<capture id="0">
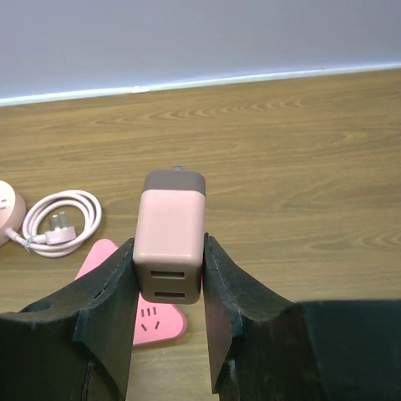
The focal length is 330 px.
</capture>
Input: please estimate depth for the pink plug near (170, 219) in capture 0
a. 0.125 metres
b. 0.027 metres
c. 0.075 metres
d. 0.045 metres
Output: a.
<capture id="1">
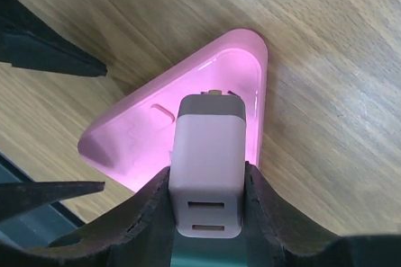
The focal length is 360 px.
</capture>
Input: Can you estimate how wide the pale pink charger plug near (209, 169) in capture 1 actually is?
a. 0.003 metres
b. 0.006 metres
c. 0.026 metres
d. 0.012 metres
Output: c.
